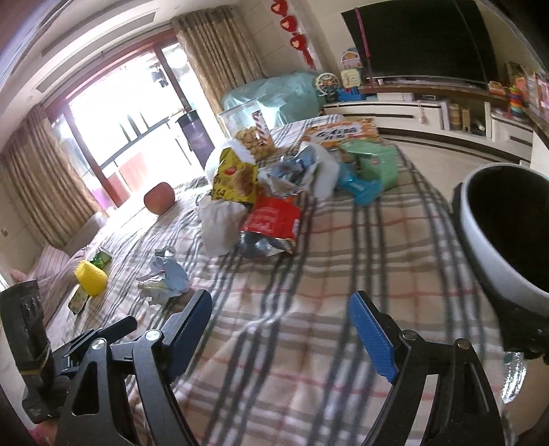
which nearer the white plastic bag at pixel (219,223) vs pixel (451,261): Pixel (451,261)
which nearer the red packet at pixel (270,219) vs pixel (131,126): The red packet at pixel (270,219)
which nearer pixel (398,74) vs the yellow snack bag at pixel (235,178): The yellow snack bag at pixel (235,178)
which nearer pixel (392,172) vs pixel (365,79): Pixel (392,172)
